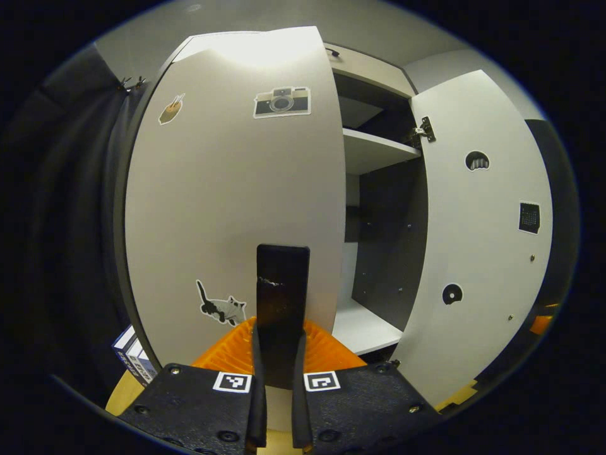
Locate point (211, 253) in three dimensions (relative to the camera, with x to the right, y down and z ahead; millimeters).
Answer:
(-81, 26, 165)

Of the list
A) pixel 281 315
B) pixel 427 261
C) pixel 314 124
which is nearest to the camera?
pixel 281 315

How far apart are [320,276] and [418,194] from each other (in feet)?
1.058

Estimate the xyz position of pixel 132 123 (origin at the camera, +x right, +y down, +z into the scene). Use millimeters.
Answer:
(-217, -161, 159)

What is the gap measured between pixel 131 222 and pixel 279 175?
0.600 ft

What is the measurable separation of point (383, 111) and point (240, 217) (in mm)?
496

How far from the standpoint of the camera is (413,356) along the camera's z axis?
0.997 ft

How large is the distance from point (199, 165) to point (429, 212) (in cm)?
37.6

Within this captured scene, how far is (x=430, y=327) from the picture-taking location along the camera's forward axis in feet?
0.943

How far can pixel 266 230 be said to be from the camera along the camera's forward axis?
15.6cm

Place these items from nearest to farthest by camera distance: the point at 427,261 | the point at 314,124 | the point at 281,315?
the point at 281,315 → the point at 314,124 → the point at 427,261

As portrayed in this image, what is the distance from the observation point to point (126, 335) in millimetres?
284

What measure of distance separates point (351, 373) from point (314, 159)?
6.11 inches

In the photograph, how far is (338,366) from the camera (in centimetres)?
7.5

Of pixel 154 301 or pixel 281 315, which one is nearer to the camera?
pixel 281 315

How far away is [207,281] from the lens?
0.169m

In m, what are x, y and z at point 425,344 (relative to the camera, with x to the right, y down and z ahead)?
(0.259, 0.260, 0.284)

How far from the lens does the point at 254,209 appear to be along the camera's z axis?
15.6 cm

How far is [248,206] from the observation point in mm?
157

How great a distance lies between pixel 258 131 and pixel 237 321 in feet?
0.655

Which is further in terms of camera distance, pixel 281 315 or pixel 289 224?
pixel 289 224

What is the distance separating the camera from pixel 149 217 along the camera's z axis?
0.170 metres

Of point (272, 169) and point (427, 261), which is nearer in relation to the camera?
point (272, 169)
